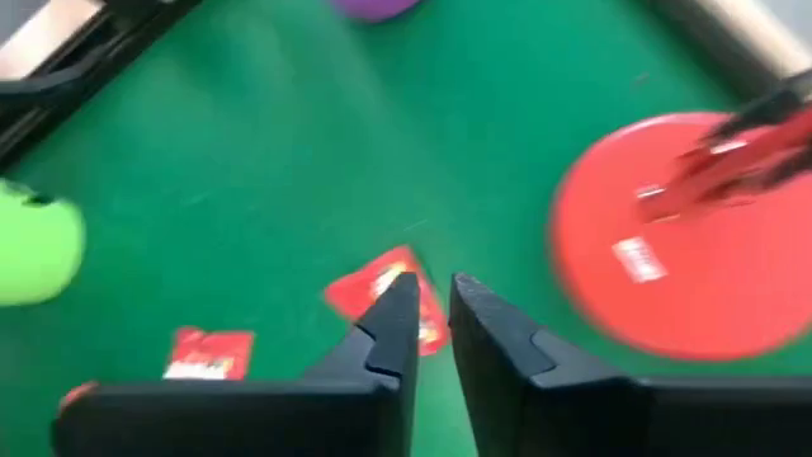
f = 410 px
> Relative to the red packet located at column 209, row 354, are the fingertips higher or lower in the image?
higher
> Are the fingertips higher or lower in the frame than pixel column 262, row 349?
higher
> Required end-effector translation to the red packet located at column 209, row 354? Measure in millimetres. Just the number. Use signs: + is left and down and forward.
(175, 169, 192)
